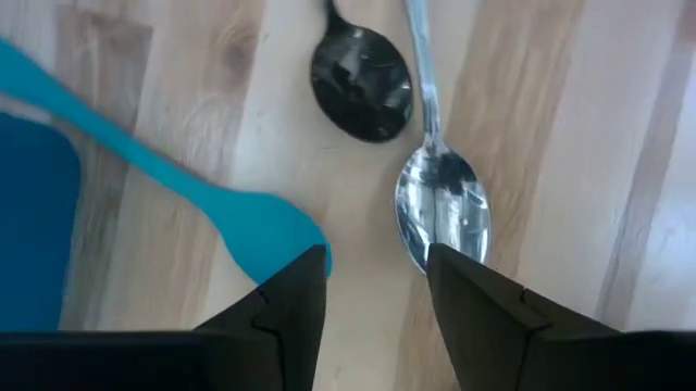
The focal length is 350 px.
Going to the teal spoon @ (x=175, y=175) after the black spoon @ (x=361, y=74), would the gripper head left or right?
1: right 2: left
2: left
Looking from the bottom of the picture upward, is the black spoon @ (x=361, y=74) seen earlier than the teal spoon @ (x=175, y=175)?
1: yes 2: no
2: no
From the camera's view, which way should the gripper move to reach the teal spoon @ (x=175, y=175): right or left?
1: right 2: left
2: left
Reading the picture as a north-up map, is the black spoon @ (x=361, y=74) further south than the silver spoon @ (x=440, y=196)?
1: yes 2: no
2: no
